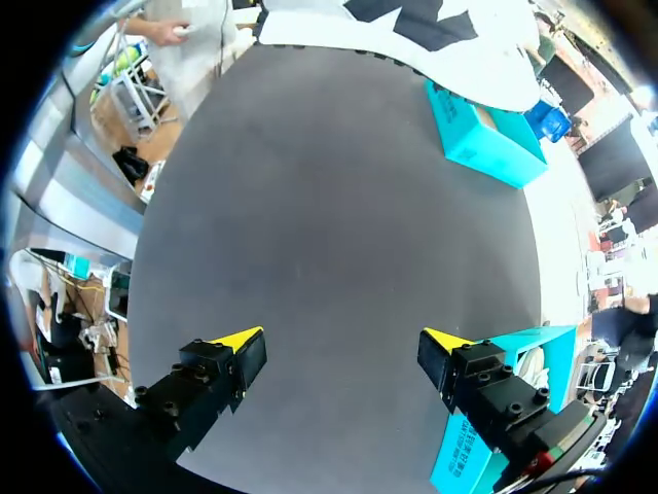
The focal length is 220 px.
Q: Quick one: the point at [418, 208] or the point at [296, 269], which is farther out from the camera? Reply in plain English.
A: Looks like the point at [418, 208].
Q: How much further from the lens than the point at [219, 359] is the point at [348, 83]? Reply in plain English.
A: Close to 15.7 inches.
Q: Can you tell how far the point at [296, 149] is from the camera? Reply in plain English.
A: Approximately 15.0 inches.
